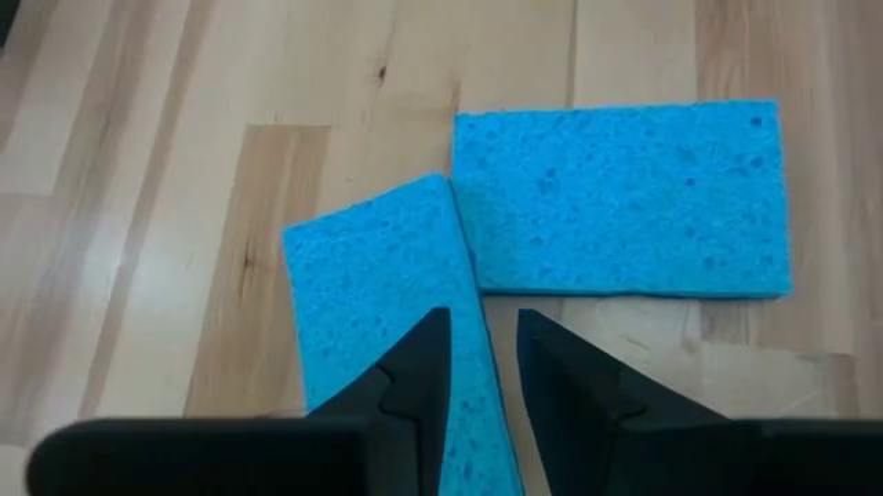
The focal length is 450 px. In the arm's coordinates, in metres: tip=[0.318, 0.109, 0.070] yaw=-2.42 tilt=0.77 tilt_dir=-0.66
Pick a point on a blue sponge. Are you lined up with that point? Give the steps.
Blue sponge: at (621, 200)
Going straight down, the gripper lands at: (491, 346)
Error right in the image ≈ 0.042 m
Error up in the image ≈ 0.045 m
Image right, in the arm's axes = (cos(yaw), sin(yaw)) = (cos(-2.42), sin(-2.42)) = (-0.751, -0.661)
Image up, in the arm's axes = (-sin(yaw), cos(yaw)) = (0.661, -0.751)
Move = error right × image right + error up × image up = 0.042 × (-0.751, -0.661) + 0.045 × (0.661, -0.751) = (-0.002, -0.062) m
New position = tip + move = (0.318, 0.109) + (-0.002, -0.062) = (0.316, 0.047) m
Distance to move = √((-0.002)² + (-0.062)²) = 0.062 m
Lined up (within 0.02 m)? 0.062 ≥ 0.02, so no
